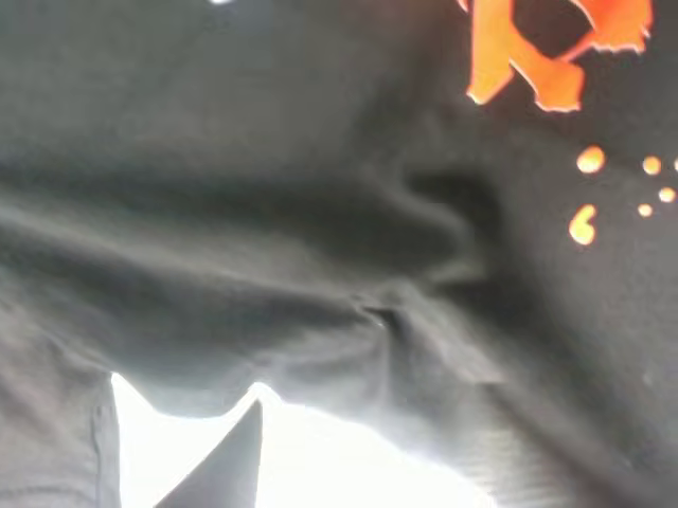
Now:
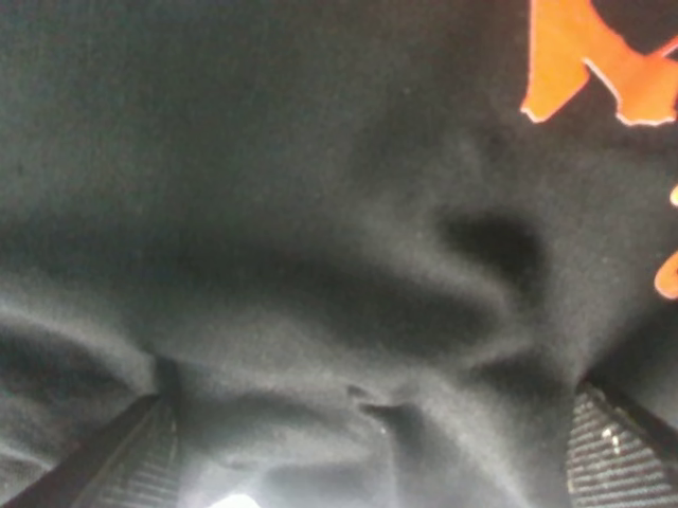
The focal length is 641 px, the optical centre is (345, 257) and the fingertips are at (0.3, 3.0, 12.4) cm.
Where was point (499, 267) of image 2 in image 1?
[457, 209]
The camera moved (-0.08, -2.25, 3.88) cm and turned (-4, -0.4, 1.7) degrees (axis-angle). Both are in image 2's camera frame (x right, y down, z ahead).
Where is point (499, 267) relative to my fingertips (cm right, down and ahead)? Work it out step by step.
Same point in image 1: (457, 209)
Lens distortion: small
Without the rotation = (457, 209) rotated by (4, 0.4, -1.7) degrees = (460, 160)
Parallax in y = 160 - 267 = -107 px
Pixels from centre = 160 - 257 = -97 px
Depth = (focal length · move down - pixels from centre · move ahead) / parallax = (641 · (-2.25) - (-97) · 3.88) / (-107) = (-1442.25 - (-376.36)) / (-107) = -1065.89 / (-107) = 10.0 cm
Right of the camera = (x - centre x) · depth / focal length = (499 - 345) · 10.0 / 641 = 2.4 cm
Down from the camera = (y - centre y) · depth / focal length = (267 - 257) · 10.0 / 641 = 0.2 cm
From the fingertips = (right, down, depth) - fingertips = (2.4, 0.2, 10.0) - (0.3, 3.0, 12.4) = (2.1, -2.8, -2.4) cm
Is that point where the fingertips would close? no
